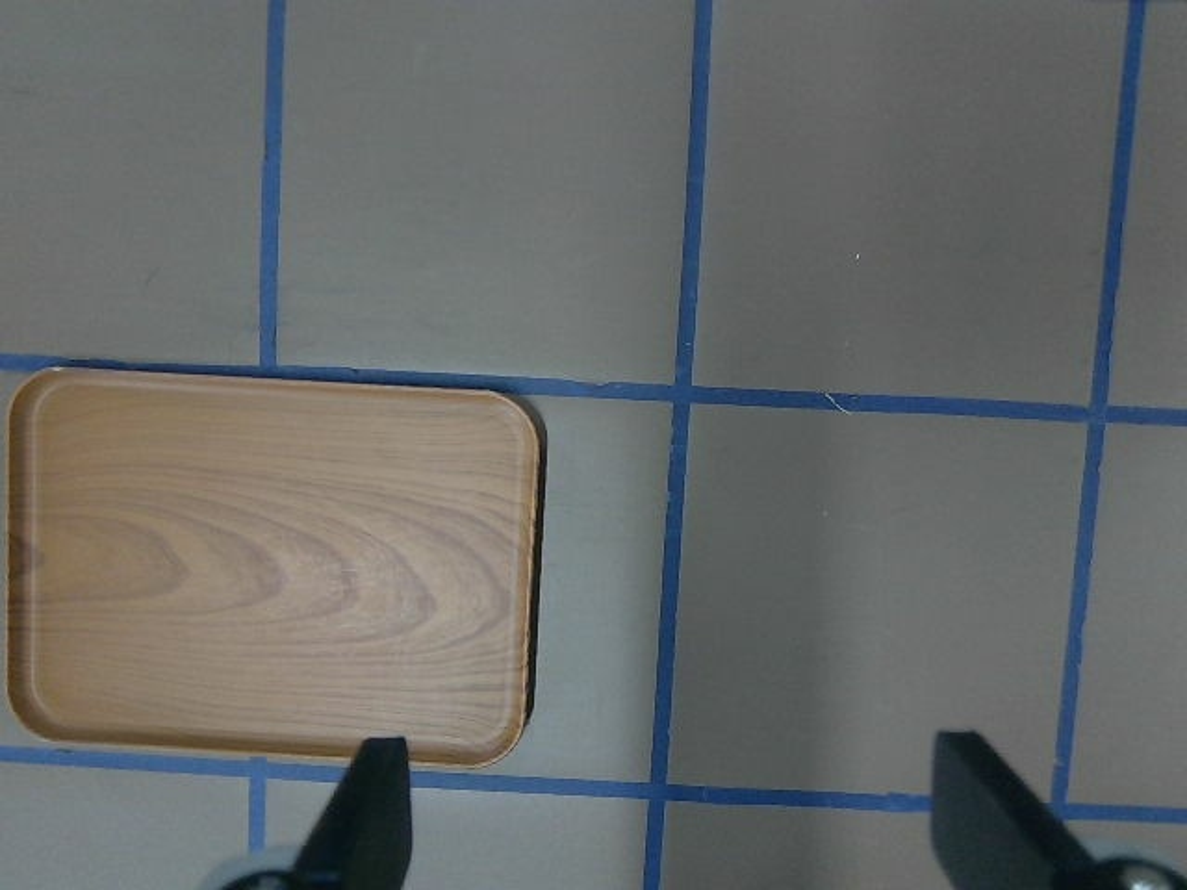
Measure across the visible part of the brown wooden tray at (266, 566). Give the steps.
Real size ≈ 22.5 cm
Edge pixels: (258, 752), (279, 380)
Size in the image = √((279 - 258)² + (752 - 380)²) = 373 px
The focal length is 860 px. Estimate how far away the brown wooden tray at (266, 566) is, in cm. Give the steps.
Depth = focal length × real size / size in the image = 860 × 22.5 / 373 = 51.9 cm
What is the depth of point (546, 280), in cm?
50.0
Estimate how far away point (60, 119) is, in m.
0.495
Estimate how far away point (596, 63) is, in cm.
49.1
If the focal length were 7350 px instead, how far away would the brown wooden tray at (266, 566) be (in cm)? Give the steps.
Depth = focal length × real size / size in the image = 7350 × 22.5 / 373 = 443.4 cm
